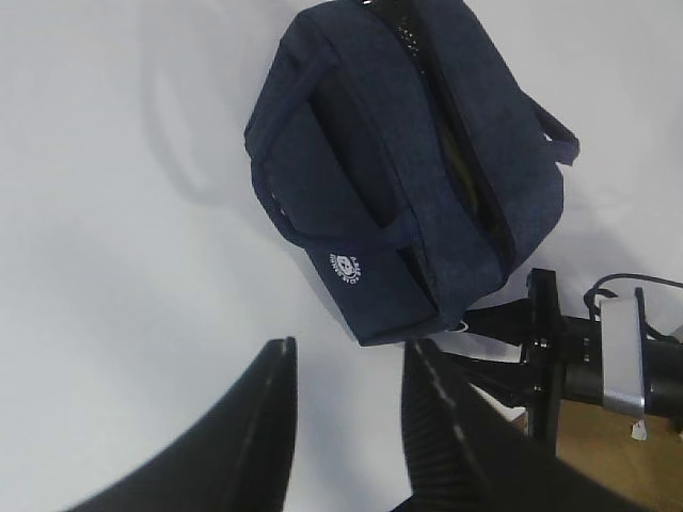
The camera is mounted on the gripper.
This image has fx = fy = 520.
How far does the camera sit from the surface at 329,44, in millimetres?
308 millimetres
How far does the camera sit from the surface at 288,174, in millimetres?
359 millimetres
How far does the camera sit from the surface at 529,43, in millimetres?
608 millimetres
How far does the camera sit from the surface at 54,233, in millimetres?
425 millimetres
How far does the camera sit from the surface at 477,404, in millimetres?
88 millimetres
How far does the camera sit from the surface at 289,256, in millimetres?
469 millimetres
